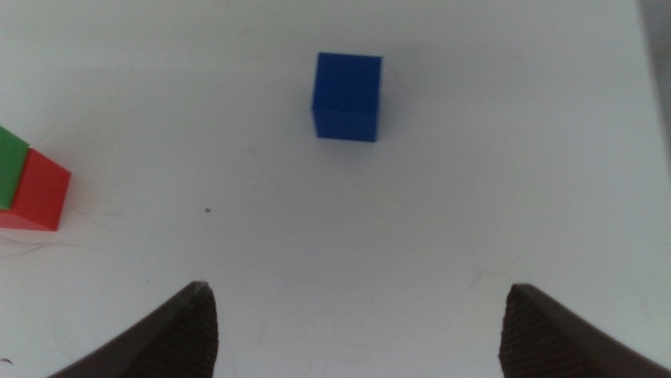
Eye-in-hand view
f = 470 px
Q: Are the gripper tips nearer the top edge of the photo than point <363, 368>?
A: Yes.
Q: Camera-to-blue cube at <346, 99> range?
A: 36.4 cm.
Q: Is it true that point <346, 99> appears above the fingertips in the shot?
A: Yes.
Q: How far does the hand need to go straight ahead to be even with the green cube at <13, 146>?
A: 22.1 cm.
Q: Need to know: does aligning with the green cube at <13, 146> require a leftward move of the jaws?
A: Yes.
